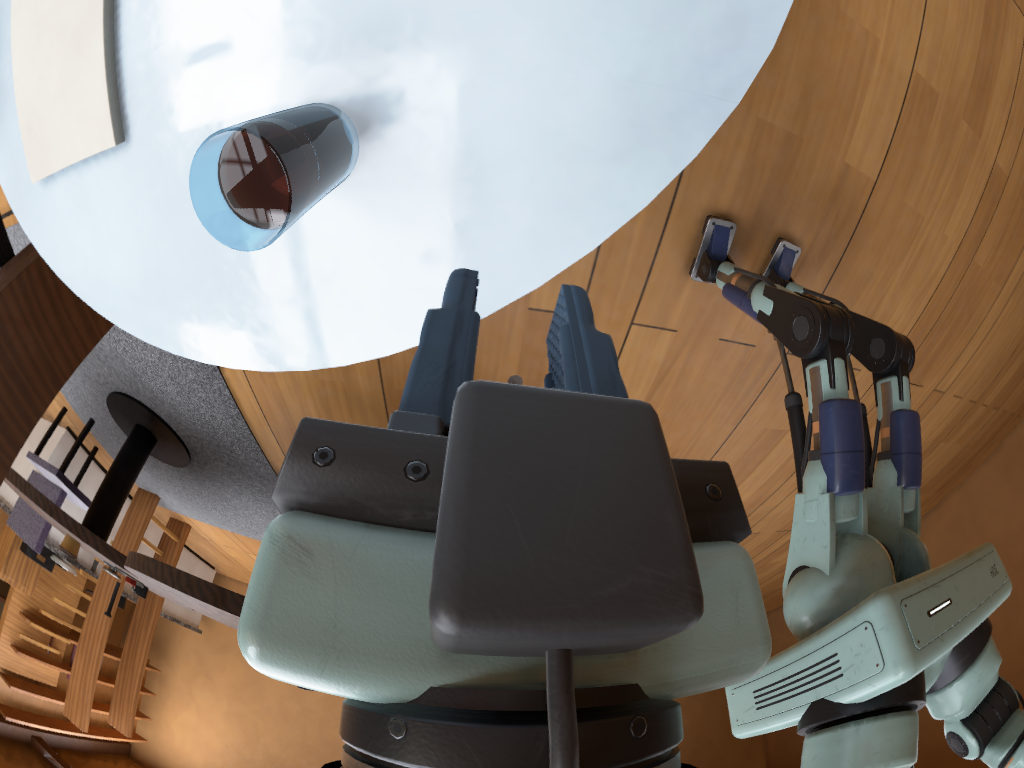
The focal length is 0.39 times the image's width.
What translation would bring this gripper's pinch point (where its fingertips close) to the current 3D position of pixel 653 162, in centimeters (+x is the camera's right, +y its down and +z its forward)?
(9.5, -12.0, 7.4)

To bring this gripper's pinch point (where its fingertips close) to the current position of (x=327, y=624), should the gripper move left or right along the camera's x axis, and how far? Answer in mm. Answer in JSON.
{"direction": "left", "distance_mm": 28}

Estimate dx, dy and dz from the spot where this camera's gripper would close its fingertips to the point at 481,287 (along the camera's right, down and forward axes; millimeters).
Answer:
(-25, -46, 155)

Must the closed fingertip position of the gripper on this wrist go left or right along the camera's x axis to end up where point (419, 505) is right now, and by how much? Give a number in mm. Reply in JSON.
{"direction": "left", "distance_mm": 17}

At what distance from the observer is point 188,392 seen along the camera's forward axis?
3.980ft

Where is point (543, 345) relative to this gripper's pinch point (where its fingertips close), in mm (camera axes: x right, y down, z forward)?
(80, -68, 859)

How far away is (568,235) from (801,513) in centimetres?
45.6

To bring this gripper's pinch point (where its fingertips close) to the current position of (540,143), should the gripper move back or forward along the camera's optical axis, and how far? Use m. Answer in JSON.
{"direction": "forward", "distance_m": 0.072}

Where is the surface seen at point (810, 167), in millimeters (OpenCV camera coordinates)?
(655, -475, 606)

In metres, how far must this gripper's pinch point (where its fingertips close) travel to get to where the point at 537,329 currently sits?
0.833

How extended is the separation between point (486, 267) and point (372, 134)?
0.436ft

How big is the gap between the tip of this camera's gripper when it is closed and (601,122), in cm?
16.0

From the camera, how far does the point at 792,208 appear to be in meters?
0.684

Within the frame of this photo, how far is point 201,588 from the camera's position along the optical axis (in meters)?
0.595

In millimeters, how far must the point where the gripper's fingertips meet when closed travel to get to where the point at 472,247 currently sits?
152

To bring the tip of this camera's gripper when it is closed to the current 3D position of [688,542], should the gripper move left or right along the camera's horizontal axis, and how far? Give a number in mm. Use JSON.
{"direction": "right", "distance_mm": 21}

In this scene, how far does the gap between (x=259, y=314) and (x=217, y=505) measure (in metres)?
2.497

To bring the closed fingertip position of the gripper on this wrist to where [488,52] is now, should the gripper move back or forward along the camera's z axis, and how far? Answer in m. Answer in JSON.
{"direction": "forward", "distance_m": 0.029}

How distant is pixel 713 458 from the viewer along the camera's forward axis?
1.347 m

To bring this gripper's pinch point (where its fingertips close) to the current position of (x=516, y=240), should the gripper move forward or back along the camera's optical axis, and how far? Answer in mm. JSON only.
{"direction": "forward", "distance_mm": 125}
